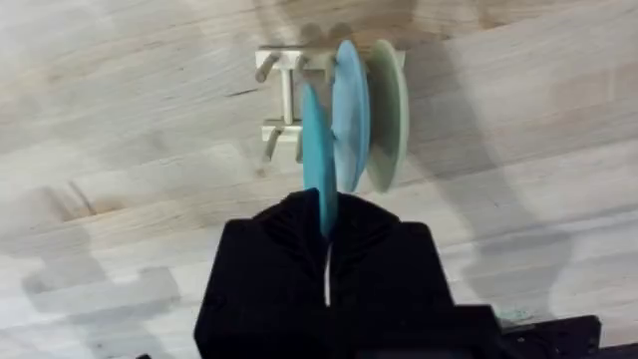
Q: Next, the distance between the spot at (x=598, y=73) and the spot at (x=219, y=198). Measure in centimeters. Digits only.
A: 38.2
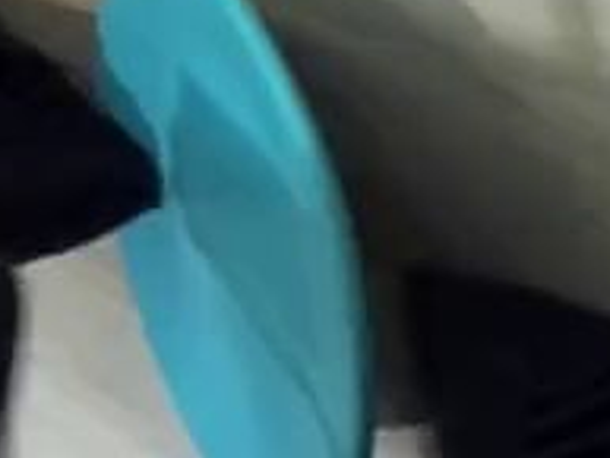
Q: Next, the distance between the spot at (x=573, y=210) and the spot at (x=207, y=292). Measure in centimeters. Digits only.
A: 7.5
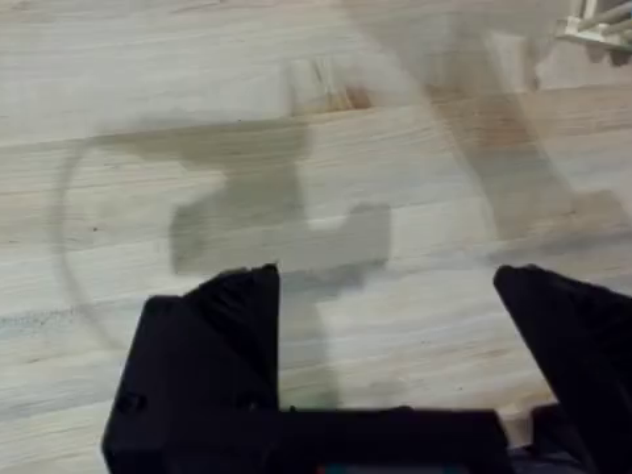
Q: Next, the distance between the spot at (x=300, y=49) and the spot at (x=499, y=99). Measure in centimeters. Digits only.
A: 19.1
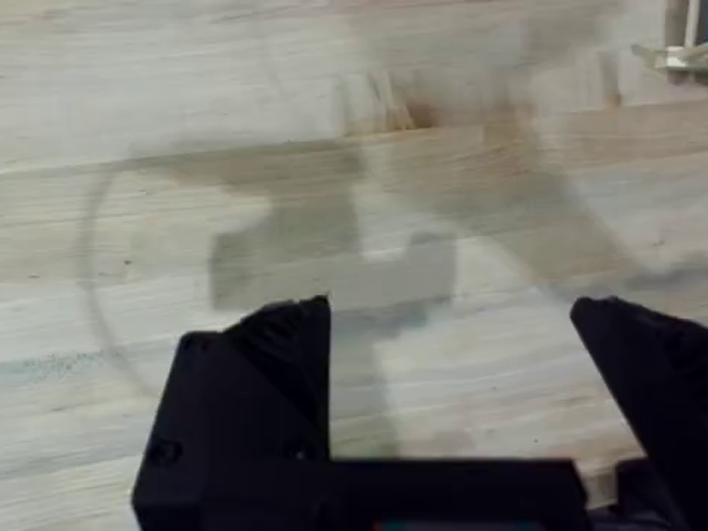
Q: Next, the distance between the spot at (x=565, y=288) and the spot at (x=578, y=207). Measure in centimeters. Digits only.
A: 7.0
